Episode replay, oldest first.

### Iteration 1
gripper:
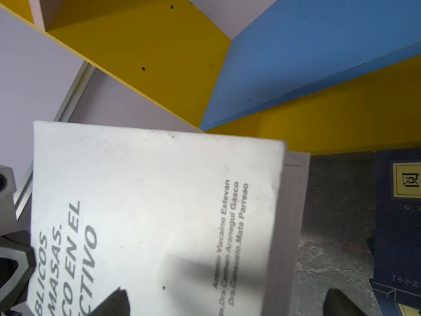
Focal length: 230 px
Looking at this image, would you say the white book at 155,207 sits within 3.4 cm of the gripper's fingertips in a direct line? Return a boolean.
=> False

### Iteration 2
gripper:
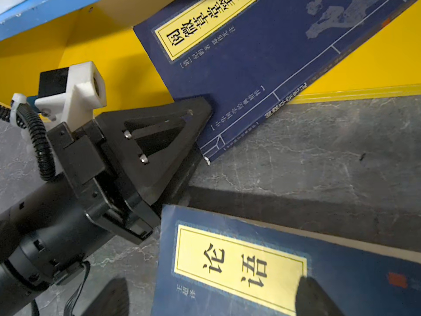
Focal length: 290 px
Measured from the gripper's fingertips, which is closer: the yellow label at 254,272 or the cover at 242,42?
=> The yellow label

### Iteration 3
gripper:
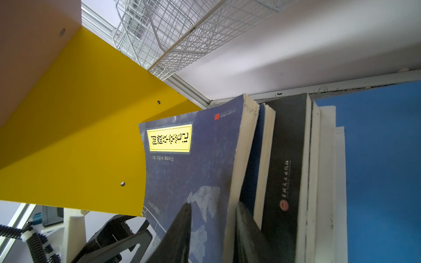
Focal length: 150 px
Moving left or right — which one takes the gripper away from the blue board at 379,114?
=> Left
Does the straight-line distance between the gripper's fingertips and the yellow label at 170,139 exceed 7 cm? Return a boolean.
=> True
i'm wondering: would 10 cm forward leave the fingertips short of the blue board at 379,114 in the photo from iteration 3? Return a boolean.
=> False
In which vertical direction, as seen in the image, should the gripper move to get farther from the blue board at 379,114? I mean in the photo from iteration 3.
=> Down
